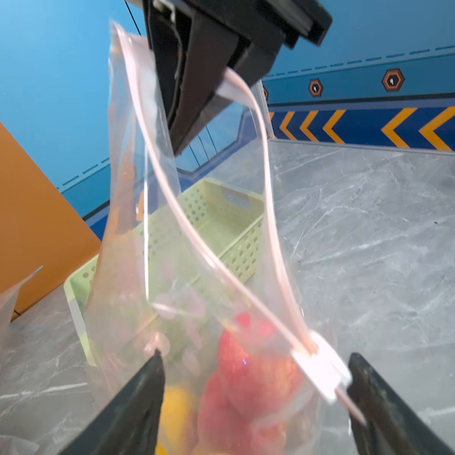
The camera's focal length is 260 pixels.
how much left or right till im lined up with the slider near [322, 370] Should be 2.1 cm to the right.
